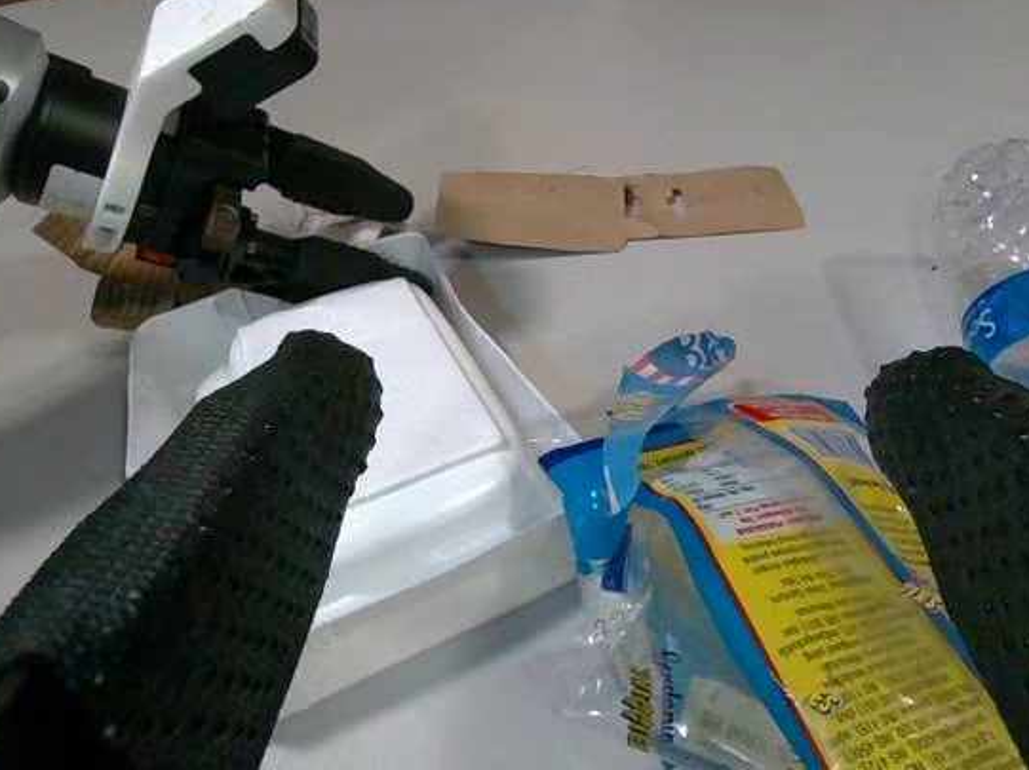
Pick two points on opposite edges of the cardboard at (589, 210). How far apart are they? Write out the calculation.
Real span ≈ 15.5 cm
Edges: (436, 213), (799, 208)
Apparent span = √((799 - 436)² + (213 - 208)²) = 363 px
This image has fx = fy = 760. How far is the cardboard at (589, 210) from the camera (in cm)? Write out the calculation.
Depth = focal length × real span / apparent span = 760 × 15.5 / 363 = 32.5 cm
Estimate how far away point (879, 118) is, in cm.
38.5
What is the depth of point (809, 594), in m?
0.138
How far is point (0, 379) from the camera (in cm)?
26.6
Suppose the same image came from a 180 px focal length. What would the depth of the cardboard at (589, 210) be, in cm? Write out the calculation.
Depth = focal length × real span / apparent span = 180 × 15.5 / 363 = 7.7 cm
